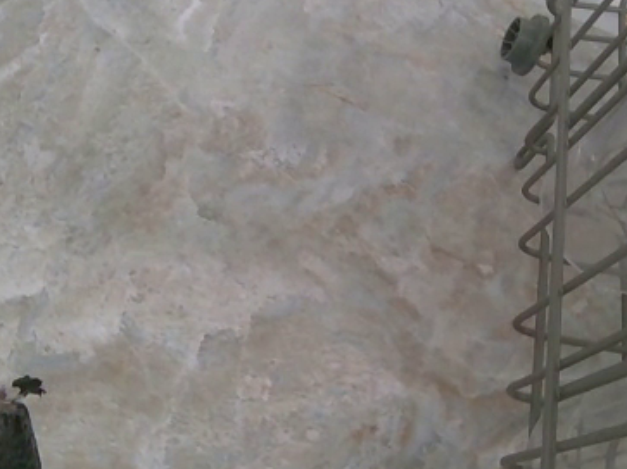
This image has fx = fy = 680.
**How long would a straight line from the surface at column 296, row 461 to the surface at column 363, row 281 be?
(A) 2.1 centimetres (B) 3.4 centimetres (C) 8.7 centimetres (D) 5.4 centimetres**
C

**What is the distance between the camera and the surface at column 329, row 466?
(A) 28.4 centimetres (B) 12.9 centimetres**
A

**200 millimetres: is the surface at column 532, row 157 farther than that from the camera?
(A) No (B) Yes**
B

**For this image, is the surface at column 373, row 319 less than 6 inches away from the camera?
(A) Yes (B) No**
B

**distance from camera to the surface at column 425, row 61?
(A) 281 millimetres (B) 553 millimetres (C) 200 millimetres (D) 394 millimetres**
D

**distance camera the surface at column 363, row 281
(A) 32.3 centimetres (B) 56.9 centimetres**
A

